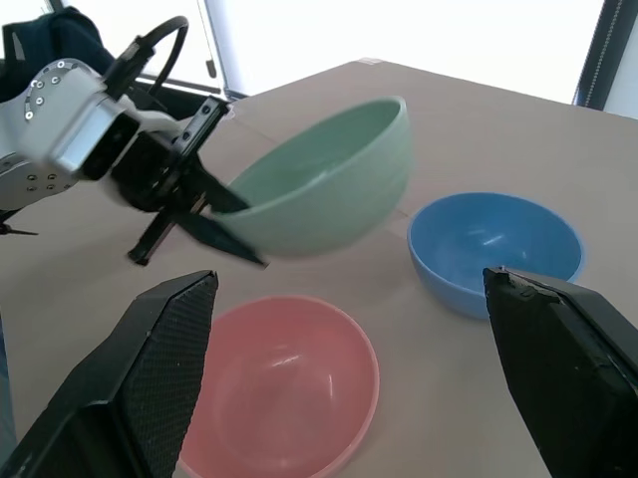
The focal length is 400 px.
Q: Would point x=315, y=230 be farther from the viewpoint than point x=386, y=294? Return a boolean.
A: False
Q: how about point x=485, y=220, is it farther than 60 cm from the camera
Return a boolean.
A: False
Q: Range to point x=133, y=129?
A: Estimated at 21.4 cm.
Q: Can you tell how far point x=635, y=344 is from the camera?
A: 6.1 cm from the camera.
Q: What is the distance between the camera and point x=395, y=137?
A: I'd estimate 20.7 cm.
